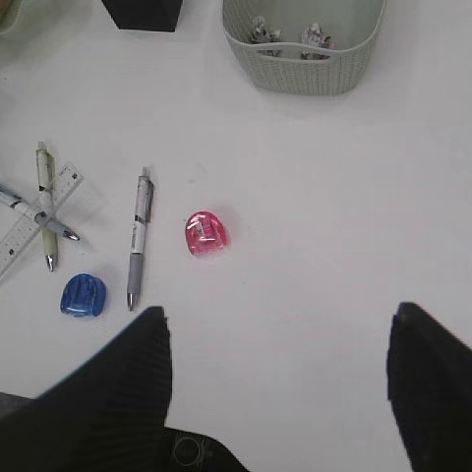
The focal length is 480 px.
Operator: If you subtract the horizontal image position of the pink sharpener seen at (206, 235) from that of the blue sharpener seen at (84, 296), measured from the left edge, is the result positive?
Robot: no
Operator: Which direction of camera yaw, left or right, would take the blue sharpener seen at (84, 296) farther from the middle of the image?
Robot: right
Operator: If the wrist camera were remounted upside down, on which side of the pink sharpener seen at (206, 235) would the gripper show up in its photos, left or right?
Robot: left
